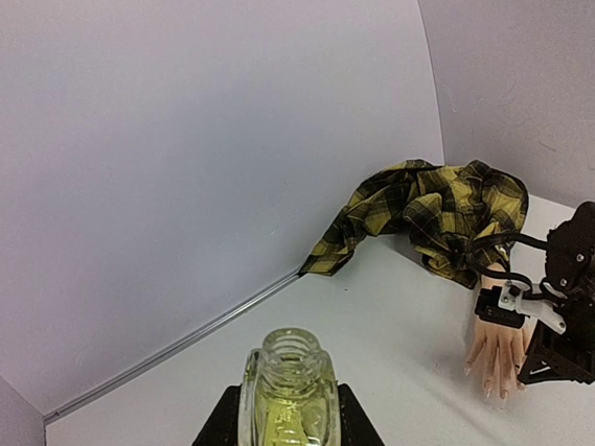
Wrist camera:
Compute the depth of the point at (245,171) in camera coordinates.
The scene depth at the point at (245,171) is 62.4 centimetres.

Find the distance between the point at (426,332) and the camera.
The point at (426,332) appears at a camera distance of 49.7 centimetres.

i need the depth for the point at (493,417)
The depth of the point at (493,417) is 34.7 centimetres.

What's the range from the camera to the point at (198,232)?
The point at (198,232) appears at a camera distance of 61.1 centimetres.

